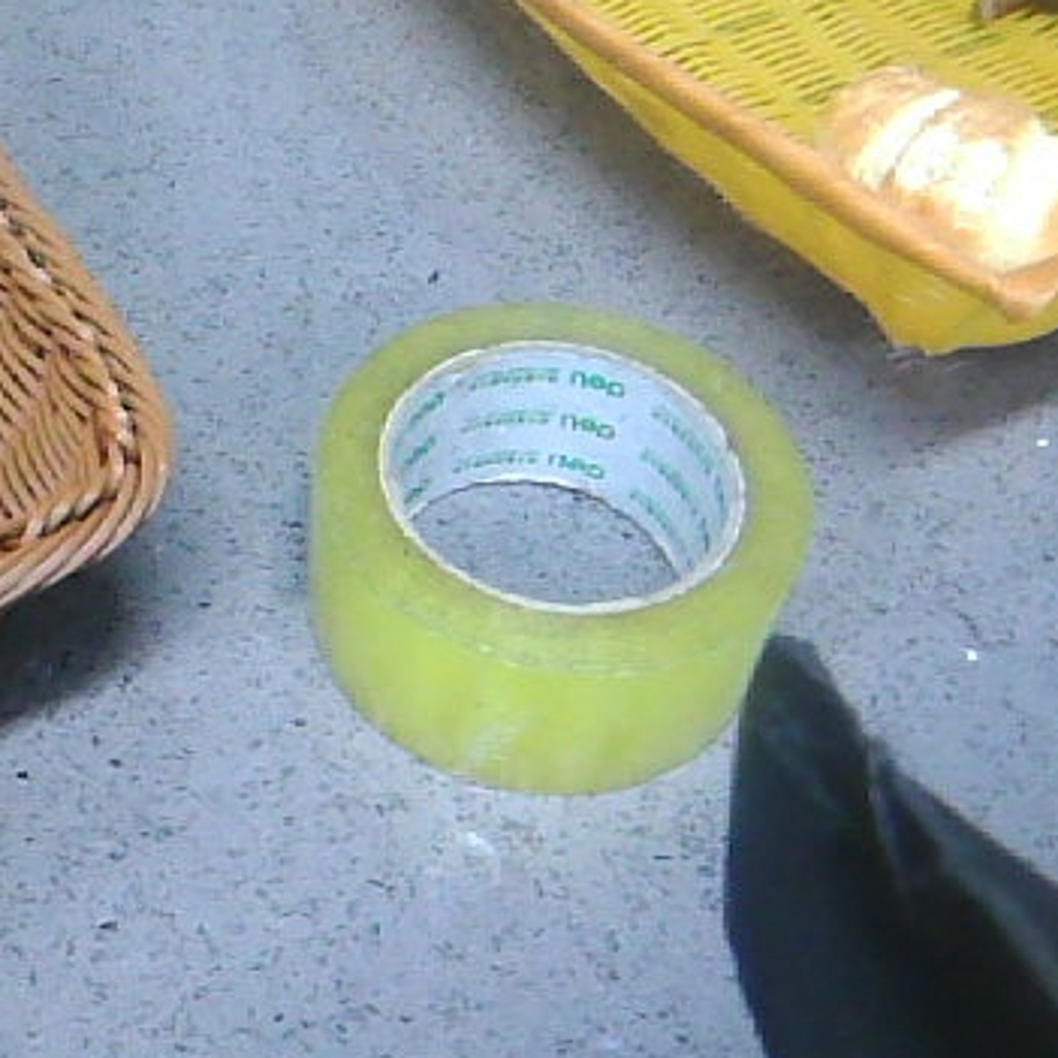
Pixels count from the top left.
- Looking at the tape at (510,691), how wide is it, in m?
= 0.101
- Farther one, the tape at (510,691) or the bread roll at (1005,188)?
= bread roll
